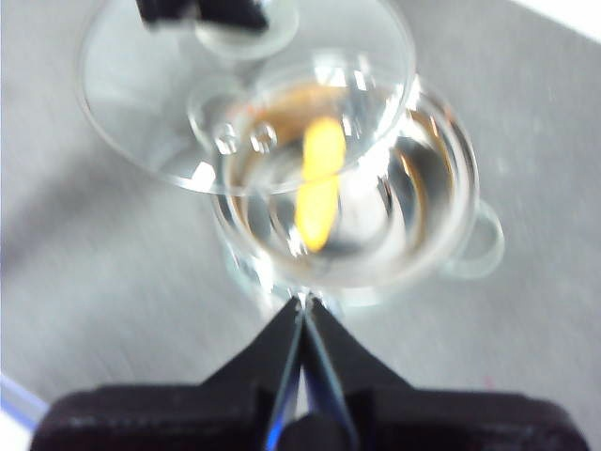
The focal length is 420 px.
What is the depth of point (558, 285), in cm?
48.6
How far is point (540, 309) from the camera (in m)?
0.476
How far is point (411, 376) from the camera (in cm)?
44.6
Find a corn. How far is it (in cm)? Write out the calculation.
Pixel: (320, 184)
Edge pixels: (310, 251), (328, 116)
Size in the image = √((328 - 310)² + (251 - 116)²) = 136 px
True size ≈ 14.1 cm
Distance = focal length · true size / size in the image = 420 · 14.1 / 136 = 43.5 cm
